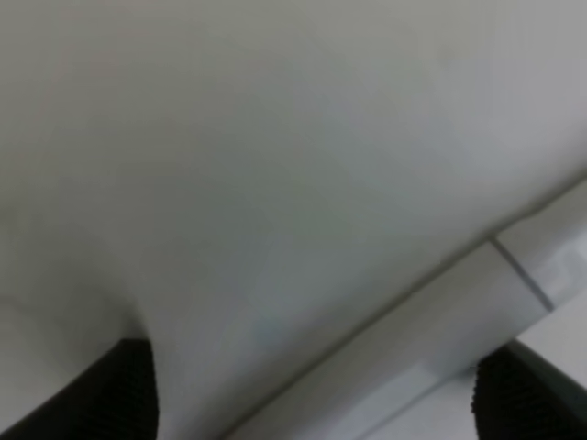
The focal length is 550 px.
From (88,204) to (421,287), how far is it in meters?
0.071

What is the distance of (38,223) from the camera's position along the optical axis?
106 mm

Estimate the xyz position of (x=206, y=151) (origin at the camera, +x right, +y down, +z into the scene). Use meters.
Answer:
(-0.017, -0.013, 0.104)

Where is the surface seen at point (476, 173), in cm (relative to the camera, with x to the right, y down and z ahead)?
(3.6, -1.0, 11.2)

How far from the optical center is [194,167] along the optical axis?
10.5 cm

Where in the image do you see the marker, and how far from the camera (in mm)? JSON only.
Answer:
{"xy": [431, 344], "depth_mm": 128}

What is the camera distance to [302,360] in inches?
4.99

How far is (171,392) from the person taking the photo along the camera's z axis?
12.7cm

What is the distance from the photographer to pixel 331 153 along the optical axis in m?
0.107

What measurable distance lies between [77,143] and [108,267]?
0.026m

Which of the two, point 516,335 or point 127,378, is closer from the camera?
point 127,378

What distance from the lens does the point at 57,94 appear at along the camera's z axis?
9.7 cm

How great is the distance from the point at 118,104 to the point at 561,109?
0.083 m

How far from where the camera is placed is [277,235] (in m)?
0.113

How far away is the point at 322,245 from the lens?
0.378ft
